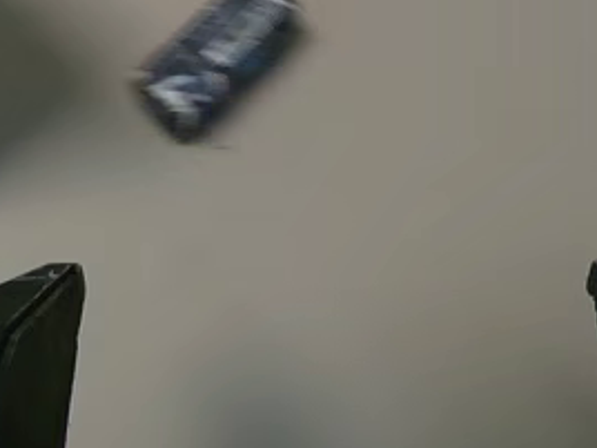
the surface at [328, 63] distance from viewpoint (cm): 22
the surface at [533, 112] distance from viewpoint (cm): 22
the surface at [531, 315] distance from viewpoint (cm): 20
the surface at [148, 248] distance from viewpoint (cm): 20
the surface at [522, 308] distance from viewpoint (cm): 20
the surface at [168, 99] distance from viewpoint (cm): 20
